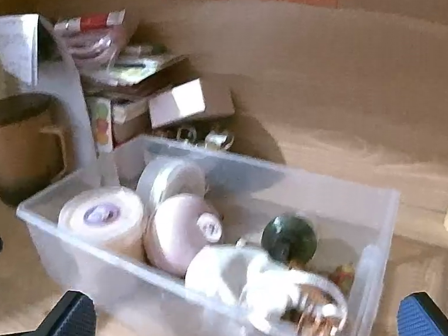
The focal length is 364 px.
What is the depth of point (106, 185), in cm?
32.5
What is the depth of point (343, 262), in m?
0.31
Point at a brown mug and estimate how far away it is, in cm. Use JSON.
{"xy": [21, 151], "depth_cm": 33.6}
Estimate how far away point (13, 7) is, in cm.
42.4
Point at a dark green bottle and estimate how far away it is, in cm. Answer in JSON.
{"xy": [288, 238], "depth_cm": 24.9}
